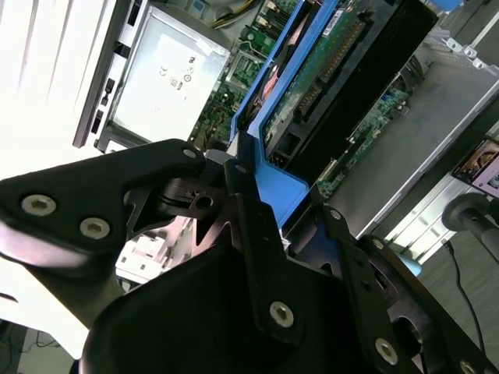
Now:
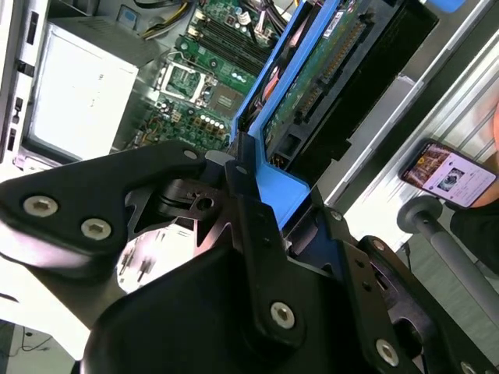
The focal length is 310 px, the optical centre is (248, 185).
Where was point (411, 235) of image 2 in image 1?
[455, 233]
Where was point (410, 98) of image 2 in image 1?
[497, 87]
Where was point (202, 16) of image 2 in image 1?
[274, 7]
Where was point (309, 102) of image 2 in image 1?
moved
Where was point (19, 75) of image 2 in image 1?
[115, 56]
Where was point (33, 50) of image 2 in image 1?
[132, 31]
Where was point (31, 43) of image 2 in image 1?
[132, 24]
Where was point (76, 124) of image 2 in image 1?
[160, 107]
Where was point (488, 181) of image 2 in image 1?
out of view
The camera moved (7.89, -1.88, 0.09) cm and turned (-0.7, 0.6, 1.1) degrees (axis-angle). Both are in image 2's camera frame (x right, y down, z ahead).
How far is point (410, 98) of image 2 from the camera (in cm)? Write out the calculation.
Match in image 1: (497, 87)
Lens distortion: small
Corrected for the turn = (497, 87) rotated by (0.7, -0.6, -1.1) degrees = (491, 79)
Parallax in x = 491 − 410 = 81 px
Pixels from centre = 491 − 248 = 243 px
Depth = (focal length × move right − pixels from centre × move ahead) ÷ parallax = (310 × 7.89 − 243 × 0.09) ÷ 81 = (2445.9 − 21.87) ÷ 81 = 2424.03 ÷ 81 = 29.9 cm
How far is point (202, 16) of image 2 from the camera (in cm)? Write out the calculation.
Match in image 1: (274, 7)
Lens distortion: small
Corrected for the turn = (274, 7) rotated by (0.7, -0.6, -1.1) degrees = (267, 2)
Parallax in x = 267 − 202 = 65 px
Pixels from centre = 267 − 248 = 19 px
Depth = (focal length × move right − pixels from centre × move ahead) ÷ parallax = (310 × 7.89 − 19 × 0.09) ÷ 65 = (2445.9 − 1.71) ÷ 65 = 2444.19 ÷ 65 = 37.6 cm
